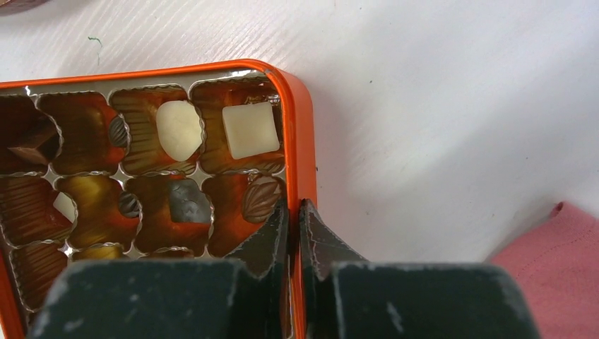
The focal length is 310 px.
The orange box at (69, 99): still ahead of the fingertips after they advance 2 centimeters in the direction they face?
yes
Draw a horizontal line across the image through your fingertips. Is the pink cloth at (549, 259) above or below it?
below
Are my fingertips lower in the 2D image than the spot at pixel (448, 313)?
no
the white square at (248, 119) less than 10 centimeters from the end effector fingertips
yes
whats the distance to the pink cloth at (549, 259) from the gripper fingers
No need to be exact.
14 centimeters
